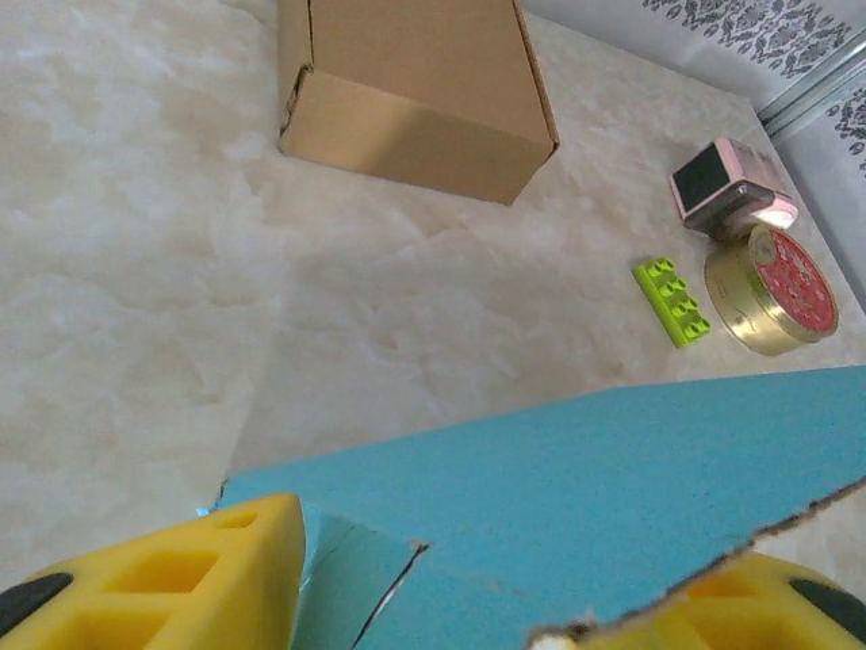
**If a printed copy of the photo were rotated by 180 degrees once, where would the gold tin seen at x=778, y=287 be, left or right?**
Left.

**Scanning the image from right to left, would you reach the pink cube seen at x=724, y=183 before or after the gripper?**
Before.

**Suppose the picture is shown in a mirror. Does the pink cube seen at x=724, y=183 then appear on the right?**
No.

